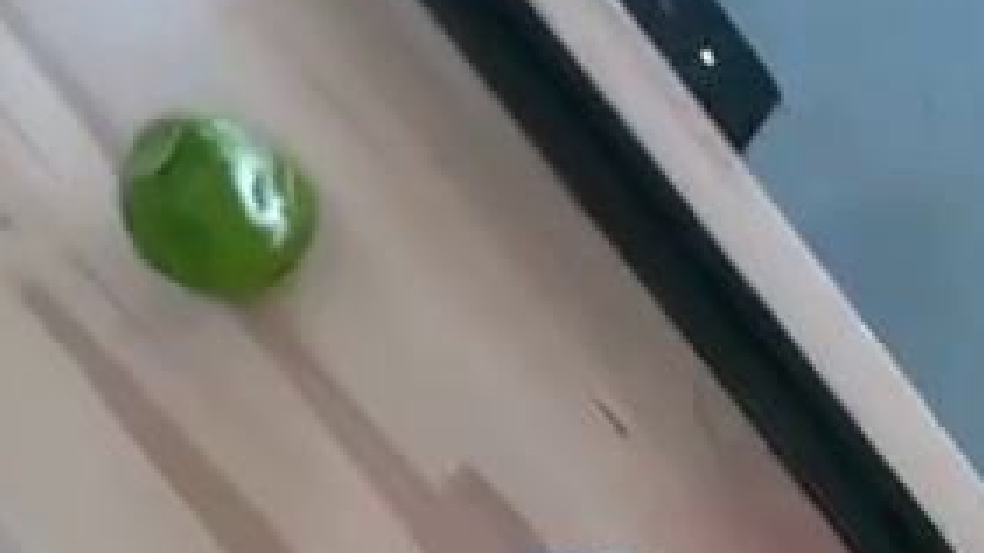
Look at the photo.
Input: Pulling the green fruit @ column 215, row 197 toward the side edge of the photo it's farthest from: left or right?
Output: right
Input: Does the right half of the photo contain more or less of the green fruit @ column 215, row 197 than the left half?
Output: less
